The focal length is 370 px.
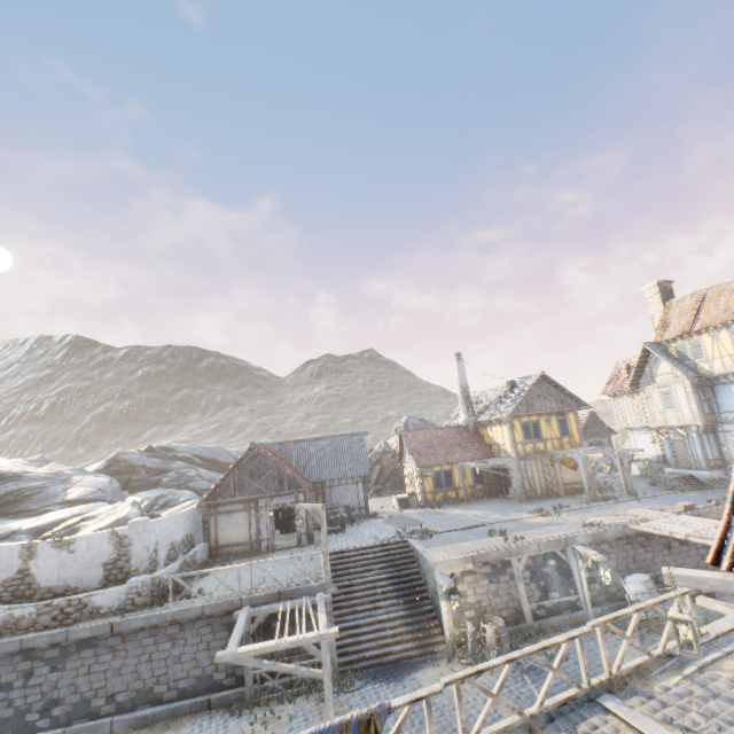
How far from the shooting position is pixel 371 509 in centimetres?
2909

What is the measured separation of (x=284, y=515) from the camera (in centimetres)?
2445

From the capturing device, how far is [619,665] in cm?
760

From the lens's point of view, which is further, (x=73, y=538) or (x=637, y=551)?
(x=637, y=551)

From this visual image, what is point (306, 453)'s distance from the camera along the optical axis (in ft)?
90.3

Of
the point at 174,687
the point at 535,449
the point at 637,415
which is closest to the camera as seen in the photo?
the point at 174,687

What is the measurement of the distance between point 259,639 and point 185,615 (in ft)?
9.71

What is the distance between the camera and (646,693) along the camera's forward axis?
7.17 metres

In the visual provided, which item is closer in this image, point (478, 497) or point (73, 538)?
point (73, 538)

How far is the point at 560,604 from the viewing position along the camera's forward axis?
16062 mm

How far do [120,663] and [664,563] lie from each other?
23.4m

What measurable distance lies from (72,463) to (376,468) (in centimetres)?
7572

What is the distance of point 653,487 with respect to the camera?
993 inches

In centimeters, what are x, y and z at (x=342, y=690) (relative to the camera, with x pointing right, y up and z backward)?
(-88, -1160, -1314)

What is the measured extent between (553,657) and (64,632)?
703 inches

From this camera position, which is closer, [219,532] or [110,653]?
[110,653]

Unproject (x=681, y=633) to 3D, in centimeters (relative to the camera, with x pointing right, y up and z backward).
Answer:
(472, -400, -551)

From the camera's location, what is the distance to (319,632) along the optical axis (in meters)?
11.5

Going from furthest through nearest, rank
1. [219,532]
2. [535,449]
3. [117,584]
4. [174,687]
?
[535,449]
[219,532]
[117,584]
[174,687]

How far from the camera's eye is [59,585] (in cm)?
1450

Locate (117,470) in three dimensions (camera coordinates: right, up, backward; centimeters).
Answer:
(-2330, -970, -3428)

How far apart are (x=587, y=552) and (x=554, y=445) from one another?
1260 centimetres

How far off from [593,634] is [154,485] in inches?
1339
